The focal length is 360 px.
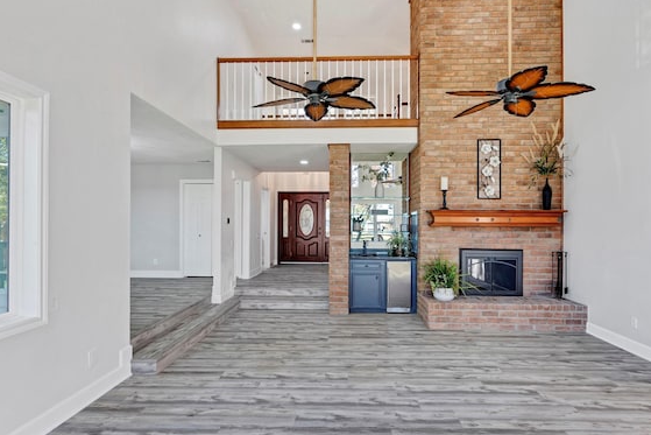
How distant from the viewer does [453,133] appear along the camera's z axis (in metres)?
5.14

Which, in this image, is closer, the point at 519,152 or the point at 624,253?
the point at 624,253

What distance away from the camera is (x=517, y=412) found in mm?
2641

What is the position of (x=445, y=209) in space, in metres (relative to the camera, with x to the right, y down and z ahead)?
(1.67, -0.11, 5.02)

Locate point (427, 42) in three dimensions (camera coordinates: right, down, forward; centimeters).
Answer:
(147, -249, 517)

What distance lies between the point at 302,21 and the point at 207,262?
5.04 meters

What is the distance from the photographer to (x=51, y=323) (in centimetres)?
244

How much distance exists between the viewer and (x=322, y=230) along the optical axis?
10541 mm

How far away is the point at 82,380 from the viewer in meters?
2.72

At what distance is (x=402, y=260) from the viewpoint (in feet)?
18.0

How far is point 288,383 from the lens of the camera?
124 inches

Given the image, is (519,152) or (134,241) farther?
(134,241)

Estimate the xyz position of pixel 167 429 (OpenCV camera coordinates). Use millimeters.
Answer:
(-1064, 1427, 2459)

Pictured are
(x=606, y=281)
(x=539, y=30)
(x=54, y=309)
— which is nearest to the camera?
(x=54, y=309)

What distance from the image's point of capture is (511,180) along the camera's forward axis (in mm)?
5094

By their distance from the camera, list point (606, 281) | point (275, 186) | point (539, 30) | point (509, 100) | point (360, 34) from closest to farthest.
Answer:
point (509, 100)
point (606, 281)
point (539, 30)
point (360, 34)
point (275, 186)

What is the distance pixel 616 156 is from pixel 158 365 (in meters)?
5.24

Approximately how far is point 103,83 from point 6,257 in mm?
1473

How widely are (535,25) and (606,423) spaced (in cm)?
498

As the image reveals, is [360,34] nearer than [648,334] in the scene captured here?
No

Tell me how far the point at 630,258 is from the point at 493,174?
1.88 m

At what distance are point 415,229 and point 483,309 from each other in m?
1.53

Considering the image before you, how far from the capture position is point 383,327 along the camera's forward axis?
15.8ft
